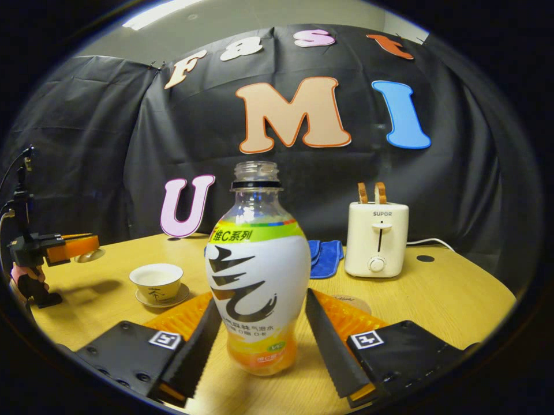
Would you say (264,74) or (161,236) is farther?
(161,236)

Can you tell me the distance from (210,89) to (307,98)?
490mm

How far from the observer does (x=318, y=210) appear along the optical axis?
64.9 centimetres

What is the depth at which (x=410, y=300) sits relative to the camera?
0.224 m

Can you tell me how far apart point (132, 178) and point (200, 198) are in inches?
19.97

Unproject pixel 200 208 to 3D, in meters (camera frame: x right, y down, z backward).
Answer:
(-0.328, 0.003, -0.746)

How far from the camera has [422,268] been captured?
333 mm

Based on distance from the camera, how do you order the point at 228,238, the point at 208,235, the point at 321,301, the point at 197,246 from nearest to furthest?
1. the point at 228,238
2. the point at 321,301
3. the point at 197,246
4. the point at 208,235

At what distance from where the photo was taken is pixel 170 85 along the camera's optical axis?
2.512 feet

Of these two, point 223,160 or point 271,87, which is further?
point 223,160

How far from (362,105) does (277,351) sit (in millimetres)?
735

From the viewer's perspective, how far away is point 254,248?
0.287 ft

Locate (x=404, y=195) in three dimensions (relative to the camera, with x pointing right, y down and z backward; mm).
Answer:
(427, -50, -512)

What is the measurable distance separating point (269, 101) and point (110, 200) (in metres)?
1.004

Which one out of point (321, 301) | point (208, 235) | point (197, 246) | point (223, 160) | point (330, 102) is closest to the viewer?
point (321, 301)

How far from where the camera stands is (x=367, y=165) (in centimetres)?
55.7

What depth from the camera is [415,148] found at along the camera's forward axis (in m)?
0.480

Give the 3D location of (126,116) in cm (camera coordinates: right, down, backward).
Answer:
(-92.2, -65.6, -72.3)

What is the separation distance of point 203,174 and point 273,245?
79.4 centimetres

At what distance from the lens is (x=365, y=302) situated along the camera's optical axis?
0.251m

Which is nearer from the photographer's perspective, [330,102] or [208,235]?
[330,102]

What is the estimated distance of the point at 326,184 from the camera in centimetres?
61.6

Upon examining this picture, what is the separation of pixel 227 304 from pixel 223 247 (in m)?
0.040
